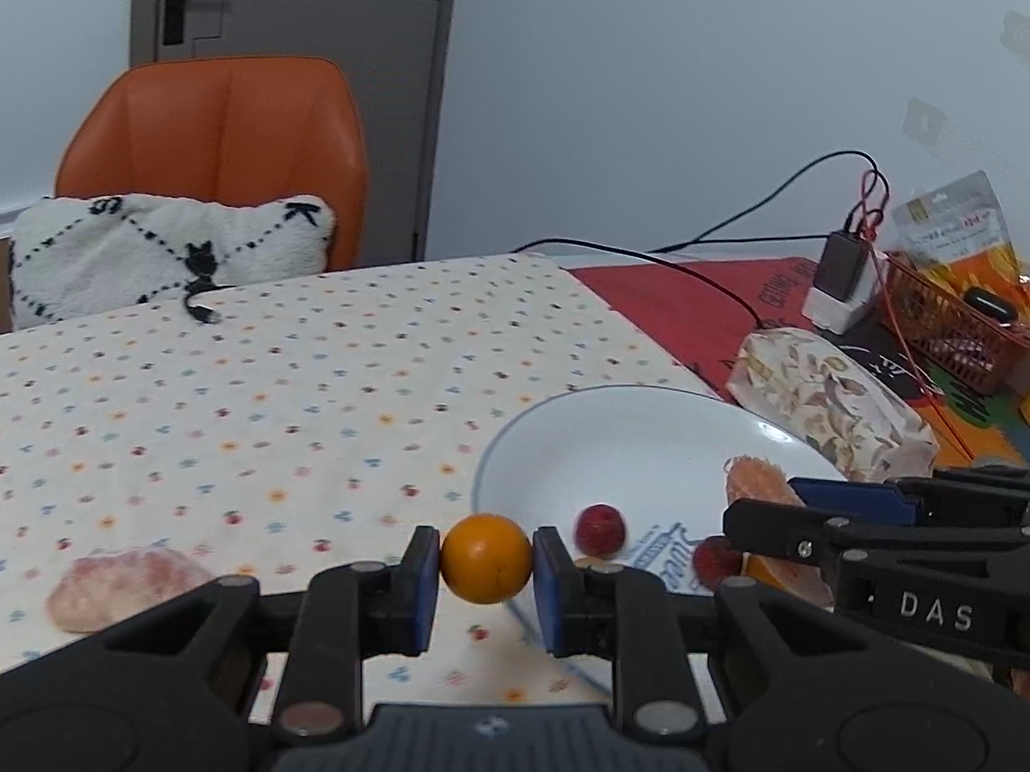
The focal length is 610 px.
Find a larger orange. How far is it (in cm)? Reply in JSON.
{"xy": [484, 550], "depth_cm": 14.6}
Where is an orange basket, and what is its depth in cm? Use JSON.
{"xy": [954, 336], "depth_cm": 51.9}
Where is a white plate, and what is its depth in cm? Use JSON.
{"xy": [642, 450], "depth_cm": 32.0}
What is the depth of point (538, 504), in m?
0.279
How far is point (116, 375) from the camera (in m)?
0.339
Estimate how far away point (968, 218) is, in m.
0.523
